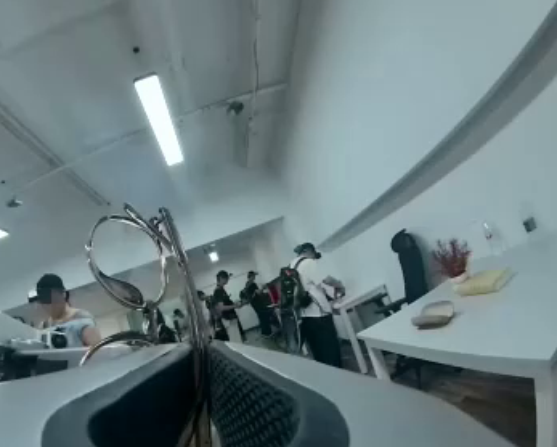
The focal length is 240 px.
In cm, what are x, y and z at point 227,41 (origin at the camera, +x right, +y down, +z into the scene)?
(-38.7, -175.0, 200.1)

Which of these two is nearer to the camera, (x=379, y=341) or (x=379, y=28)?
(x=379, y=341)

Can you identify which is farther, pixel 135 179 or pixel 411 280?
pixel 135 179

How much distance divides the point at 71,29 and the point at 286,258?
421.7cm

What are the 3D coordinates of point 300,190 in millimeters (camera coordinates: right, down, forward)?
(314, -449, 3425)

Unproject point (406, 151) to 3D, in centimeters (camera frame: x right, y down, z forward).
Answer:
(87.8, -46.9, 162.6)

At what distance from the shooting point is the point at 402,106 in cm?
150.2

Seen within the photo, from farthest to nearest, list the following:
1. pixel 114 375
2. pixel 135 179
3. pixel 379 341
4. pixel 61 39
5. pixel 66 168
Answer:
pixel 135 179 → pixel 66 168 → pixel 61 39 → pixel 379 341 → pixel 114 375

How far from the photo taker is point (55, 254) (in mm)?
2906

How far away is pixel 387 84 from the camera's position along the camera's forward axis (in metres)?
1.512

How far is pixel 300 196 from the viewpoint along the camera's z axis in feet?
11.549

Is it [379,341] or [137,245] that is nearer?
[379,341]

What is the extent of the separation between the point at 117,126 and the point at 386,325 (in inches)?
120.79

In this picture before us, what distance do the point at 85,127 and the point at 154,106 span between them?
113.4 cm

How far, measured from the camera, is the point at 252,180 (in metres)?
3.923

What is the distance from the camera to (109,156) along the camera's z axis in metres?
2.576

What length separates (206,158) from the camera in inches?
136.34

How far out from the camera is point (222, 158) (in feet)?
12.021

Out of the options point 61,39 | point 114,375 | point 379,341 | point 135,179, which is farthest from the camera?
point 135,179

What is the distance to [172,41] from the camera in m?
1.719

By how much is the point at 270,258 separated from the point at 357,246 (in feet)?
7.038

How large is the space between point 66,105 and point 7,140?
0.896 m

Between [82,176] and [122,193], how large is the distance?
0.775 meters
